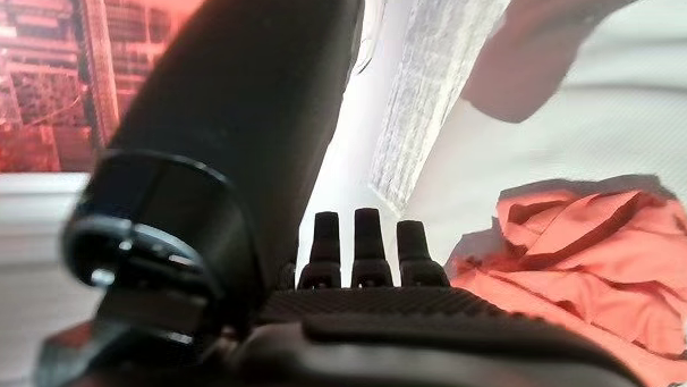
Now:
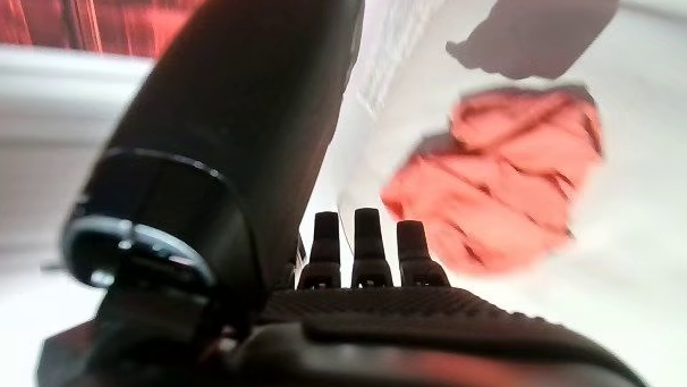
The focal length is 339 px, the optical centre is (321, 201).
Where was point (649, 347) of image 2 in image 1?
out of view
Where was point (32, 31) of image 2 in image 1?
[61, 157]
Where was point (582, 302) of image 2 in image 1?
out of view
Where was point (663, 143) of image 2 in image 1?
out of view
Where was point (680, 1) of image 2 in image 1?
out of view
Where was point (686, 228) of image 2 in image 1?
out of view
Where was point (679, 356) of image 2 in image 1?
out of view
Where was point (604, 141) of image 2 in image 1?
out of view
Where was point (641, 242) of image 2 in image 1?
out of view
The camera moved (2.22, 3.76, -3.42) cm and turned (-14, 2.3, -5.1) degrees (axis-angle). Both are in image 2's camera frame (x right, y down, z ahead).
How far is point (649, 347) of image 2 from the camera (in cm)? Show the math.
In image 1: out of view, so can't triangulate
Depth ≈ 23.0 cm
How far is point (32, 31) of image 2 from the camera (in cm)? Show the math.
In image 1: (61, 157)
Lens distortion: small
Without the rotation = (61, 157) rotated by (14, -2.3, 5.1) degrees = (27, 38)
Shift in y = 38 - 31 = 7 px, too small to triangulate
Depth ≈ 127.8 cm
